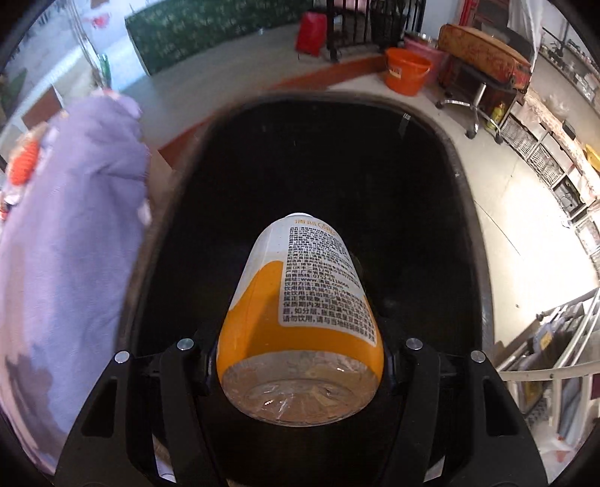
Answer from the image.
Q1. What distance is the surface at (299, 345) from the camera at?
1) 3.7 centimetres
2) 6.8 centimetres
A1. 2)

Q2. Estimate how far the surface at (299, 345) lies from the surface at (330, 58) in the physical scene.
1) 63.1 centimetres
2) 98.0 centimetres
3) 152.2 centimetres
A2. 3)

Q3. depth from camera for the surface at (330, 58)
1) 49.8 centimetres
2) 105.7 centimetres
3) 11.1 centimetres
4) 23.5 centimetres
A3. 2)

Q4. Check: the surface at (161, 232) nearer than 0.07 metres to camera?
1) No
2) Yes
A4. 1)

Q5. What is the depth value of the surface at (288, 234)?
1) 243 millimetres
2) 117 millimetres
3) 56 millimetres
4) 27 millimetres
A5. 2)

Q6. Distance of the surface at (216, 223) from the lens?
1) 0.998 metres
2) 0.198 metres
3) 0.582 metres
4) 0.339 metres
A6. 2)

